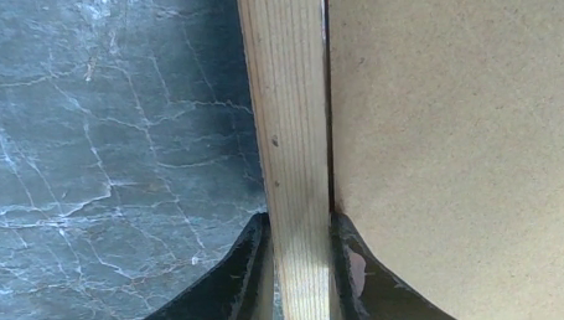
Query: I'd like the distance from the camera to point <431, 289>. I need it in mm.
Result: 180 mm.
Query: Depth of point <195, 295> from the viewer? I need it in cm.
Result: 9.0 cm.
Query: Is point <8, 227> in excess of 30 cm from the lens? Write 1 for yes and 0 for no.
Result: 0
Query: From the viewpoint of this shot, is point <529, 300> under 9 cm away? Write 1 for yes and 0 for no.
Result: 0
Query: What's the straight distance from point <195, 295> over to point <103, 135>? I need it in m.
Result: 0.061 m.
